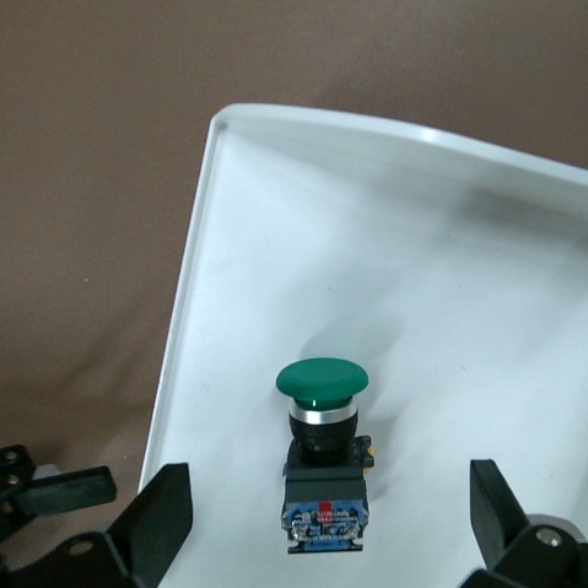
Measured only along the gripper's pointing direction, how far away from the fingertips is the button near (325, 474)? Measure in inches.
1.4 inches
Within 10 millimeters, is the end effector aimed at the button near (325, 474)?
no
